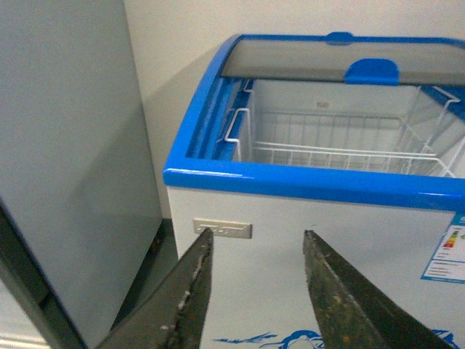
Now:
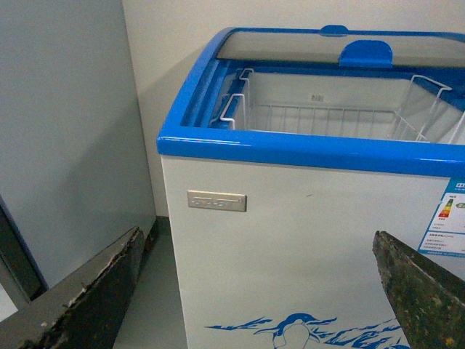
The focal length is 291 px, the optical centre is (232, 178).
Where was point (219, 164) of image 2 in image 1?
[224, 195]
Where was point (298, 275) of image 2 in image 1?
[302, 296]
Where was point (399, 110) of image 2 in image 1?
[406, 118]
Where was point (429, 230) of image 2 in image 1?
[434, 258]
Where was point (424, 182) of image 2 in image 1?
[429, 214]
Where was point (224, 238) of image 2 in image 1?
[230, 262]
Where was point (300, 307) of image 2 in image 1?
[305, 325]
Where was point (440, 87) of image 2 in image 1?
[448, 99]
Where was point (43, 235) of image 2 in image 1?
[52, 248]
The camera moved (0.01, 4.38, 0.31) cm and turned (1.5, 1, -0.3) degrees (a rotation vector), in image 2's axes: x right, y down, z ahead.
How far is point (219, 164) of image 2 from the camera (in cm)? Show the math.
In image 1: (224, 195)
Lens distortion: small
With the camera's turn undone = (224, 195) rotated by (-1.5, -1, 0.3) degrees = (219, 203)
Shift in y = 203 - 164 = 39 px
Pixels from centre = 203 - 178 = 25 px
Depth = (focal length · move down - pixels from centre · move ahead) / shift = (291 · 4.38 - 25 · 0.31) / 39 = (1274.58 - 7.75) / 39 = 1266.83 / 39 = 32.5 cm
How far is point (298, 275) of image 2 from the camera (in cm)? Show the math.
In image 1: (302, 296)
Lens distortion: small
With the camera's turn undone = (302, 296) rotated by (-1.5, -1, 0.3) degrees = (297, 305)
Shift in y = 305 - 275 = 30 px
Pixels from centre = 305 - 178 = 127 px
Depth = (focal length · move down - pixels from centre · move ahead) / shift = (291 · 4.38 - 127 · 0.31) / 30 = (1274.58 - 39.37) / 30 = 1235.21 / 30 = 41.2 cm
